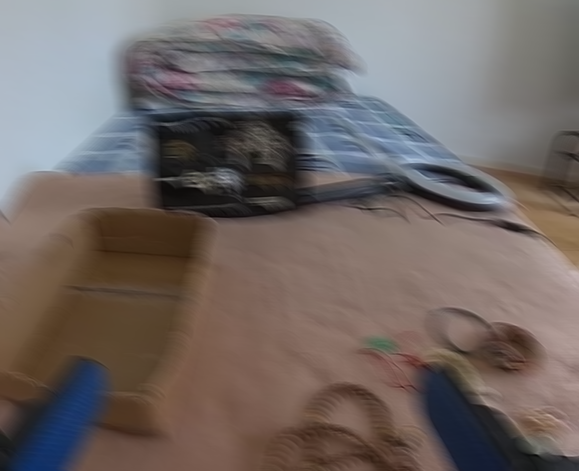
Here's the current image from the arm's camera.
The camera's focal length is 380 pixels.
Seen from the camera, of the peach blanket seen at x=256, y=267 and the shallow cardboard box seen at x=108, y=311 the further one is the peach blanket.
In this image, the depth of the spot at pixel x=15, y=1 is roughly 465mm.
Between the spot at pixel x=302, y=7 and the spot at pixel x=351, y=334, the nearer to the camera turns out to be the spot at pixel x=351, y=334.
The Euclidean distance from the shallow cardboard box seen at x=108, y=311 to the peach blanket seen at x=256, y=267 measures 186mm.
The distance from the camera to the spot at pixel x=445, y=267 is 501mm.
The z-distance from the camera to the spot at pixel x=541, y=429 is 274mm.
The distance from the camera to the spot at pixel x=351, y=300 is 429mm.
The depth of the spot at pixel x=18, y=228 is 493mm.
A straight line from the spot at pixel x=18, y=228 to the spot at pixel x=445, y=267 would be 644mm long.
